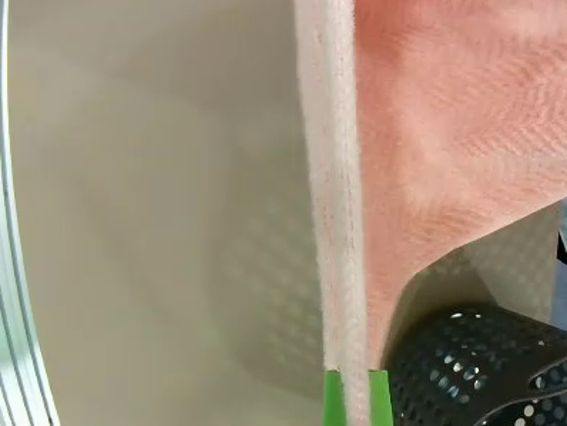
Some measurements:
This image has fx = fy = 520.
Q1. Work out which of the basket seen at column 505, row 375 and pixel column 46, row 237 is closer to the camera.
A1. basket seen at column 505, row 375

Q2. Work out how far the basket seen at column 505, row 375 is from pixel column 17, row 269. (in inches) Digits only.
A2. 21.8

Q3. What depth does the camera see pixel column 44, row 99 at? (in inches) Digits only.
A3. 17.3

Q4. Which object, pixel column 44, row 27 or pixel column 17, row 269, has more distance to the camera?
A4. pixel column 17, row 269

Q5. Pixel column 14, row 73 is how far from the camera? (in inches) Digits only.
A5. 16.9

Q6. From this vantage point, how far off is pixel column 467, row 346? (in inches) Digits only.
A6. 17.5

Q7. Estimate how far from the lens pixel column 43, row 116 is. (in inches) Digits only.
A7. 17.4

